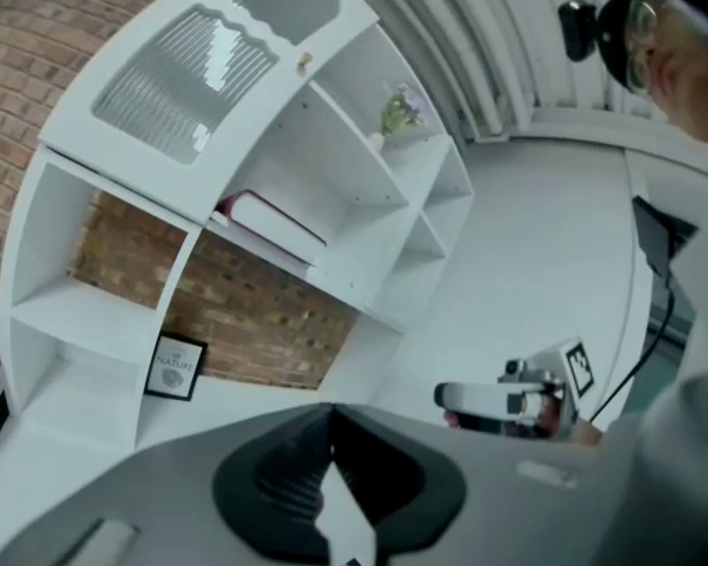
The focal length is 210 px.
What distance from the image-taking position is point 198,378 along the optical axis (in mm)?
499

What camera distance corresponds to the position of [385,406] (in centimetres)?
100.0

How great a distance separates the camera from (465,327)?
3.113ft

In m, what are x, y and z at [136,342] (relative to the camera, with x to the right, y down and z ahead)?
(-0.392, 0.100, 0.250)

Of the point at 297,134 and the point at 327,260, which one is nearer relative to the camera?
the point at 297,134

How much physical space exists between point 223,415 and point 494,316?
115.9 centimetres

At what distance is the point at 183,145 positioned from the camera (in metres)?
0.221

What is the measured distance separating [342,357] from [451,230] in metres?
0.691

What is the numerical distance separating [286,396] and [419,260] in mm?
763

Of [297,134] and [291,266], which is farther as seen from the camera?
[297,134]

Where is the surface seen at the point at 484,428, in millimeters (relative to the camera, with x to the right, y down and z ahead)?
(134, 139, 164)

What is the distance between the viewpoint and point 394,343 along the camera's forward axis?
75.7 cm

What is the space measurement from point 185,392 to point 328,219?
722 mm

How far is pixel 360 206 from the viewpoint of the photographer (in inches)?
27.57

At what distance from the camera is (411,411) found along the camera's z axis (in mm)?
912

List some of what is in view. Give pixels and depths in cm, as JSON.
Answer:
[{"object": "book", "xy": [273, 226], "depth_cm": 30.6}]

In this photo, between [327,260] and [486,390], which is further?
[327,260]

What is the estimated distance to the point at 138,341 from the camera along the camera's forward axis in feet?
0.846
